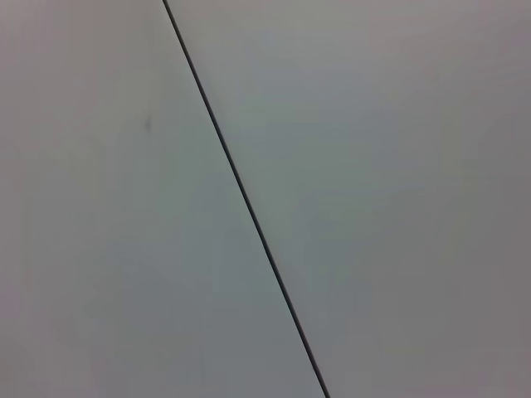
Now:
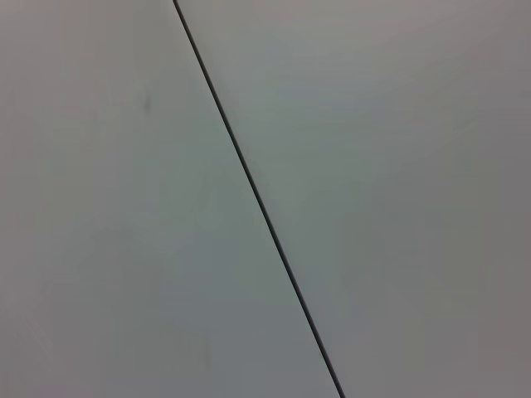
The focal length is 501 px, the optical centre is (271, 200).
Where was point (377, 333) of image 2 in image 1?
[363, 339]
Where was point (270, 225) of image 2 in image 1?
[260, 234]
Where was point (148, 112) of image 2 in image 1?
[143, 123]
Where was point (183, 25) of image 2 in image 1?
[178, 38]
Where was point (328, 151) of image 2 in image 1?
[318, 162]
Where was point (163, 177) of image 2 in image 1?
[158, 186]
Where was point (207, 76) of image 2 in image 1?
[201, 89]
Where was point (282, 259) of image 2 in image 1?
[272, 266]
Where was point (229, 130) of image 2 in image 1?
[222, 141]
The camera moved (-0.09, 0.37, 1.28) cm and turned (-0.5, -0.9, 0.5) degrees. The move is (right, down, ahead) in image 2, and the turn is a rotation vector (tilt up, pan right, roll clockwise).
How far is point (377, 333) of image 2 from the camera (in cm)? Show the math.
Match in image 1: (363, 339)
Lens distortion: small
Without the rotation = (363, 339) rotated by (0.5, 0.9, -0.5) degrees = (372, 334)
Shift in x = 372 - 377 = -5 px, too small to triangulate
Depth ~ 35.2 cm
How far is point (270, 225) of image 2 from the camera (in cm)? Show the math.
Match in image 1: (260, 234)
Lens distortion: small
Without the rotation = (260, 234) rotated by (0.5, 0.9, -0.5) degrees = (268, 230)
Shift in y = 230 - 225 = 5 px, too small to triangulate
Depth ~ 37.8 cm
